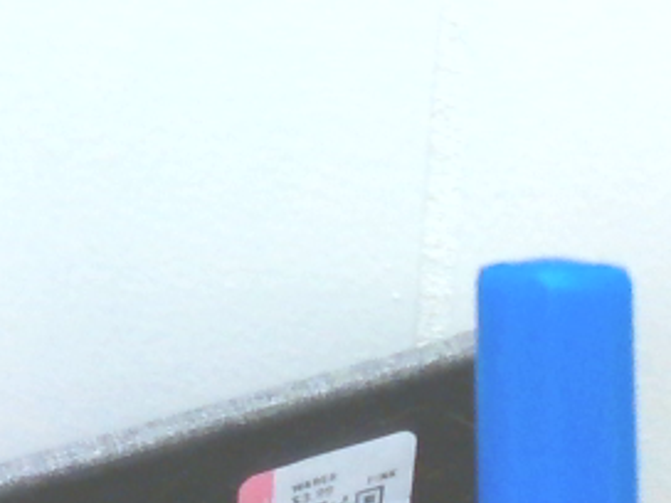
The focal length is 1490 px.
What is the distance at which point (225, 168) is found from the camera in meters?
0.265

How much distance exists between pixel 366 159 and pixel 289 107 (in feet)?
0.054

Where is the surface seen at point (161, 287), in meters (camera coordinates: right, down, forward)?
(-0.032, 0.007, 0.279)

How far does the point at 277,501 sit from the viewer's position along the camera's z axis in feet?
0.855

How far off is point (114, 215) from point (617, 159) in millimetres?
89

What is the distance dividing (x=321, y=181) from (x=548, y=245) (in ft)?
0.135

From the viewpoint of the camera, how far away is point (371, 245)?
0.271 metres

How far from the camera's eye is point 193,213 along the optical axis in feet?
0.886

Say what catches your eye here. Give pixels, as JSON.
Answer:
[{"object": "marker", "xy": [558, 477]}]

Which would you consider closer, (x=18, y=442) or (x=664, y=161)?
(x=664, y=161)

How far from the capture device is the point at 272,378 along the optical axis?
28.8 cm

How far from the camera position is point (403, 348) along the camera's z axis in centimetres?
28.3

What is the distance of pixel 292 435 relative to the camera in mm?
255

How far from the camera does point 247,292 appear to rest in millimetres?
278

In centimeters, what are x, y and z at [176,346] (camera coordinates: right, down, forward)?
(-3.0, 1.8, 28.5)

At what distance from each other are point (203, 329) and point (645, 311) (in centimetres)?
8.0

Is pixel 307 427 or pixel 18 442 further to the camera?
pixel 18 442
